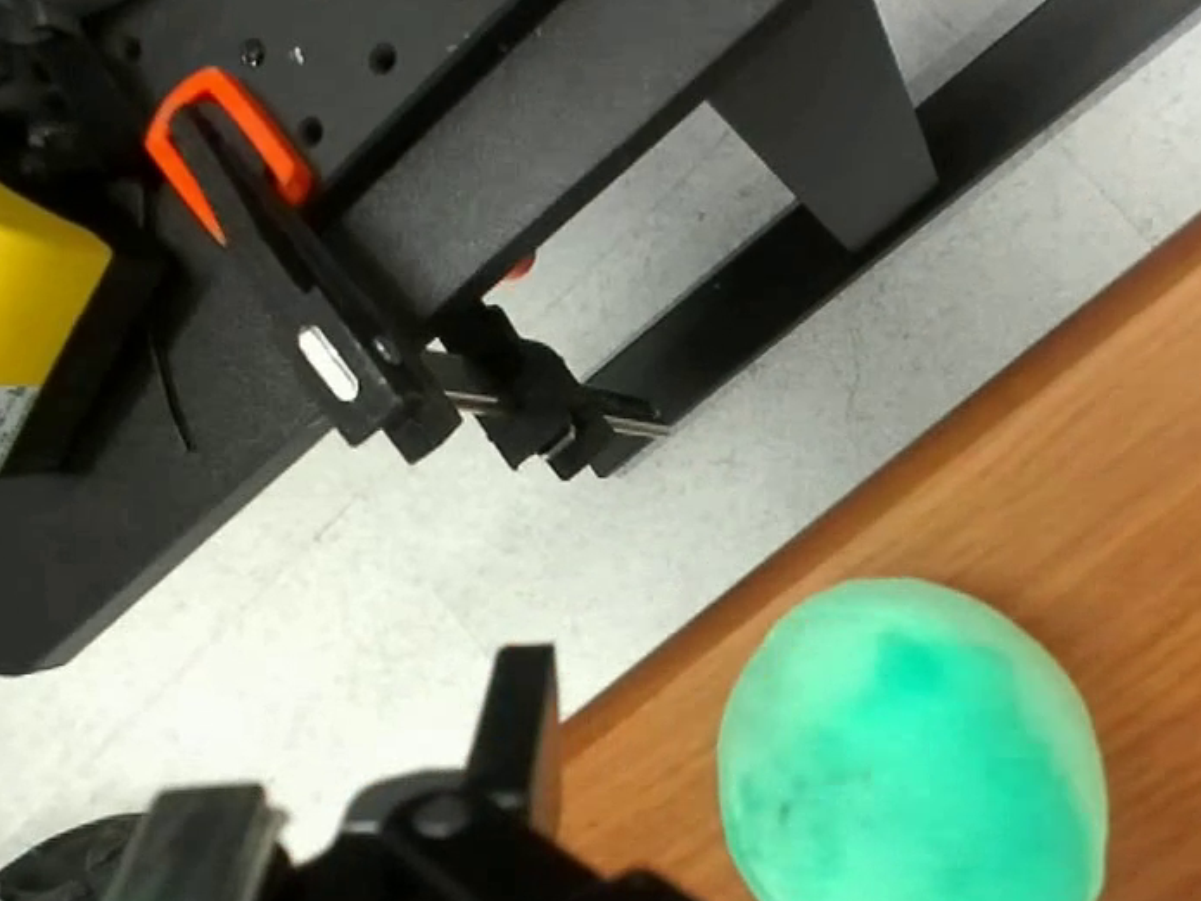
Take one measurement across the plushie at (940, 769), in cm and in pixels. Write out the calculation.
Actual span: about 6.9 cm
Edges: (717, 789), (1101, 755)
Span in the image = sqrt((1101 - 717)^2 + (789 - 755)^2) = 386 px
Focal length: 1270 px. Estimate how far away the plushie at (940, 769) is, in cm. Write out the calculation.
Distance from the camera = focal length * actual span / span in the image = 1270 * 6.9 / 386 = 22.7 cm
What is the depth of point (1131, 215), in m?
0.99
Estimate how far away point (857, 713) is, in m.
0.22
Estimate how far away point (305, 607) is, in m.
1.18
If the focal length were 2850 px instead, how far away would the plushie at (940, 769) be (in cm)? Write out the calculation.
Distance from the camera = focal length * actual span / span in the image = 2850 * 6.9 / 386 = 50.9 cm
